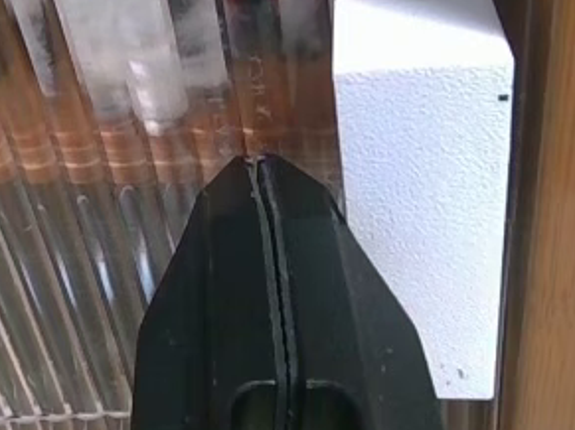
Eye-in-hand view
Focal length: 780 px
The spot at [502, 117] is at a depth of eighty-six millimetres.
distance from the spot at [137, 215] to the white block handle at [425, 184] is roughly forty-seven millimetres
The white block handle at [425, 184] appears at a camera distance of ninety-two millimetres.
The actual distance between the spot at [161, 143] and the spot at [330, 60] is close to twenty-seven millimetres.
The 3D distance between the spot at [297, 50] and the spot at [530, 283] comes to forty-four millimetres.
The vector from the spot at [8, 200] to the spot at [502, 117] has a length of seventy-three millimetres.
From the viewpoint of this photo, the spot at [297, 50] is one hundred one millimetres away.
